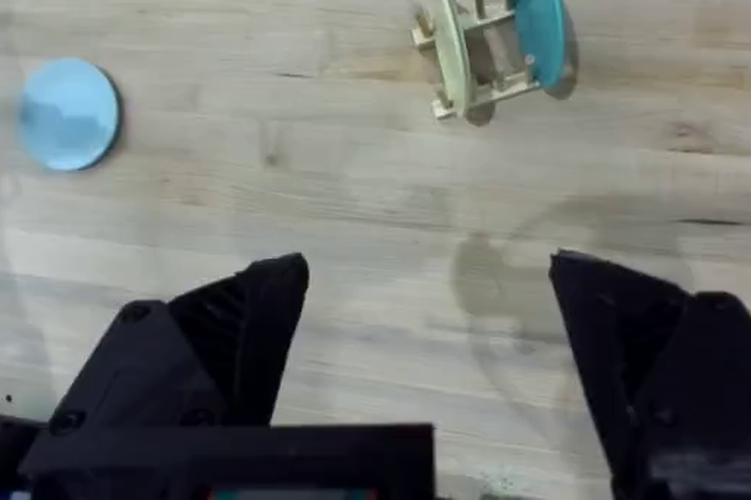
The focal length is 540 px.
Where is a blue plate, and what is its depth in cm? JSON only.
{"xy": [69, 113], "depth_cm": 55.6}
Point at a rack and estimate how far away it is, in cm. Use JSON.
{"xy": [481, 52], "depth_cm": 49.2}
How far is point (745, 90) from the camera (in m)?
0.457
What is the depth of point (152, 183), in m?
0.545
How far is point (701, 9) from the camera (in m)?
0.463
